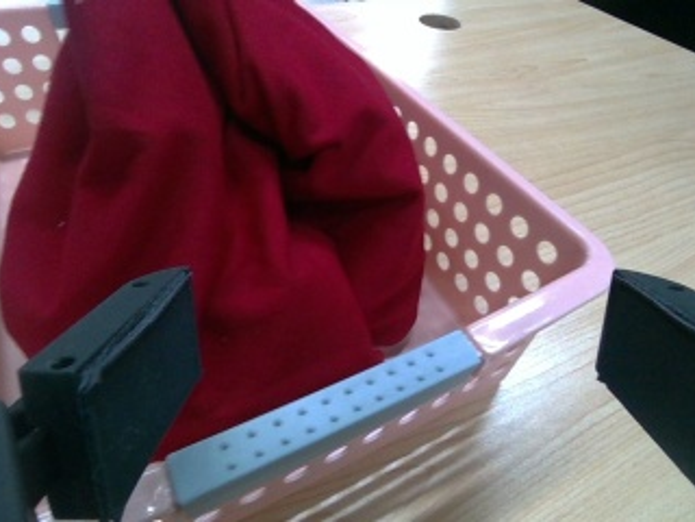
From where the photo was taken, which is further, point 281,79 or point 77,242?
point 281,79

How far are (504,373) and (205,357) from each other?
0.125 metres

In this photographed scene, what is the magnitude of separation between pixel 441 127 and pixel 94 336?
173 mm

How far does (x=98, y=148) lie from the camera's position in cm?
12.5

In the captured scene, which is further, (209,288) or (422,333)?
(422,333)

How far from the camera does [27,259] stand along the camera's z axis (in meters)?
0.157

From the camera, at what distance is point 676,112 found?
0.415 m

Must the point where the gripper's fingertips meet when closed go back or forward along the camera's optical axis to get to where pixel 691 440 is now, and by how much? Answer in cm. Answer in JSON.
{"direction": "back", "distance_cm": 4.2}

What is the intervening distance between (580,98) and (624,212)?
164mm

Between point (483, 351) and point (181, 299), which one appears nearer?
point (181, 299)

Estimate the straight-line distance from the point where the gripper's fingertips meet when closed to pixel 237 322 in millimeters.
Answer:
60

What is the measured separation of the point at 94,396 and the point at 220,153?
0.097 m

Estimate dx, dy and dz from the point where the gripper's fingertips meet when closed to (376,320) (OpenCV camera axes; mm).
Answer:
(0, 19, 89)

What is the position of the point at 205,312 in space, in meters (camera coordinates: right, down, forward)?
(-0.043, 0.015, 0.142)

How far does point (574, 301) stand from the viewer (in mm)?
137

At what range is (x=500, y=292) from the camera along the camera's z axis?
7.79 inches

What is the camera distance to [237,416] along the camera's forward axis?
150mm

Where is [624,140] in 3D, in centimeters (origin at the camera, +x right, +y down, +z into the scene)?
(22.3, -9.7, 37.2)

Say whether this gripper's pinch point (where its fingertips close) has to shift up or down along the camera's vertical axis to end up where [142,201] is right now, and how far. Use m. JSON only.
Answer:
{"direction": "up", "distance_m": 0.023}

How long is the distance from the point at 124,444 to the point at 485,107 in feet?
1.289

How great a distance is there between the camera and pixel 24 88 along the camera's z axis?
0.927 ft

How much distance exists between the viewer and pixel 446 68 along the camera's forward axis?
1.460ft

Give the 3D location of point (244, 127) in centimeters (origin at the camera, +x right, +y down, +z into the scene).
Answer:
(-3.9, -5.1, 18.0)

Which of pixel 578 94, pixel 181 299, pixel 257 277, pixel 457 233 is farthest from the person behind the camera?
pixel 578 94

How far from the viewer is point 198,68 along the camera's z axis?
0.147 m

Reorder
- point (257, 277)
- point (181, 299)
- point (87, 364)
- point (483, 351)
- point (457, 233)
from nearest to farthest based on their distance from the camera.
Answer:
point (87, 364) → point (181, 299) → point (483, 351) → point (257, 277) → point (457, 233)

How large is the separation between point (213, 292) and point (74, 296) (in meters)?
0.037
